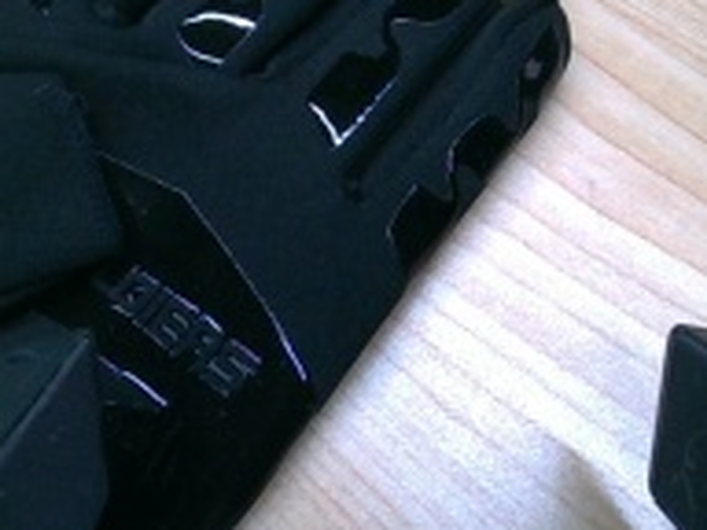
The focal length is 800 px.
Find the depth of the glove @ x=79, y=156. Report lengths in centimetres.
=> 12.4cm
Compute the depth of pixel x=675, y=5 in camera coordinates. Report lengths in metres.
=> 0.166m
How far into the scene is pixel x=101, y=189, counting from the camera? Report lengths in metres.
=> 0.123m
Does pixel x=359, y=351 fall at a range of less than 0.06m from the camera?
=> no
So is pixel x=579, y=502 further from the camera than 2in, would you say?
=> yes
